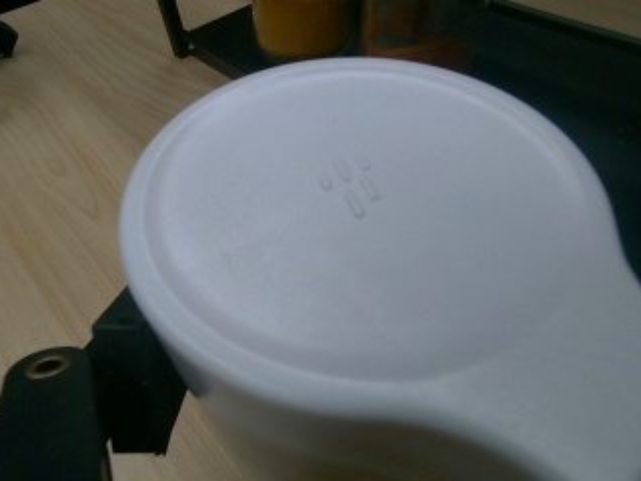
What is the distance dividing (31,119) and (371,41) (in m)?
0.237

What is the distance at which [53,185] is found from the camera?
0.246 meters

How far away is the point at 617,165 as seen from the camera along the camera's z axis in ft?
0.733

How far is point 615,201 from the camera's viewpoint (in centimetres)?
20.8

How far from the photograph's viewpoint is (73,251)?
8.42 inches

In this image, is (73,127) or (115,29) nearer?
(73,127)

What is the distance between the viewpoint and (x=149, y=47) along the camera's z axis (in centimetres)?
34.7

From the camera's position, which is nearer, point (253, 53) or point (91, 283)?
point (91, 283)

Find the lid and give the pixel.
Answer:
[355,215]

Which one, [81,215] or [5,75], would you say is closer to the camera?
[81,215]

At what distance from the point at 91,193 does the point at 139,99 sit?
0.093m

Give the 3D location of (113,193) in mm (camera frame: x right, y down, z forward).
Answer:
(-118, -27, 240)

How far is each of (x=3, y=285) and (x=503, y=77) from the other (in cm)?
30.5

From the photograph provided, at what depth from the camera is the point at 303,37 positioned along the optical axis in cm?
26.3

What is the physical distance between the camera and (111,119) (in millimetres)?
285

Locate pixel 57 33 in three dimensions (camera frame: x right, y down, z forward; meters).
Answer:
(-0.232, -0.183, 0.369)

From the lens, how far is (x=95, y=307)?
0.193m

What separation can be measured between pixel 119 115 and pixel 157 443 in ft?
0.875
